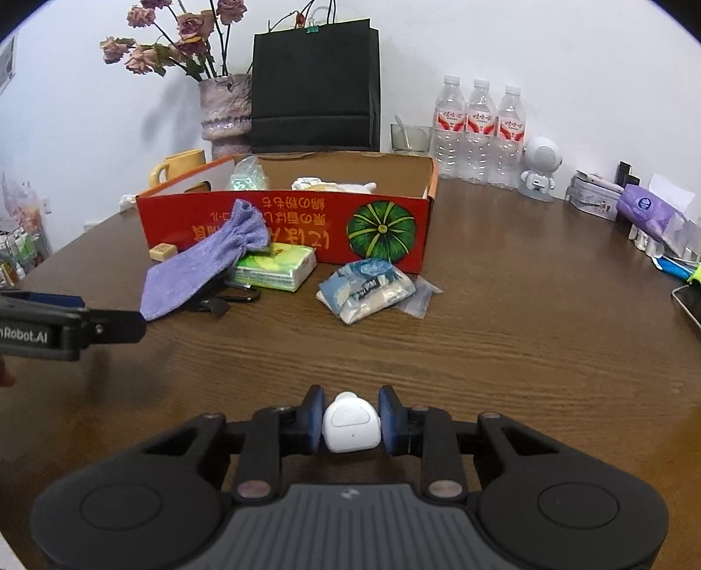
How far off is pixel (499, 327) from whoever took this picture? Pixel (499, 327) sits about 22.9 cm away.
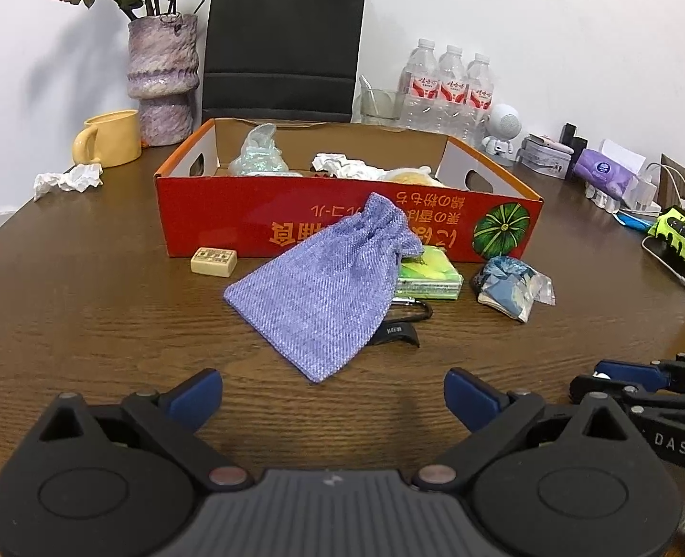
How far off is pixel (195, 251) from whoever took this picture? Pixel (195, 251) sits about 26.9 cm away.
